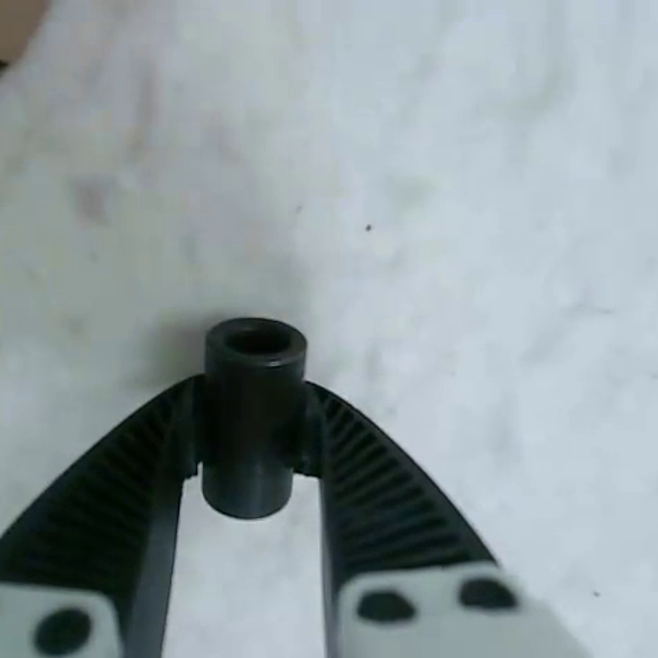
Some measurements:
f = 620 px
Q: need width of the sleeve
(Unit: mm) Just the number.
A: 20
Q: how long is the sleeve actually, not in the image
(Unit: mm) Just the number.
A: 39
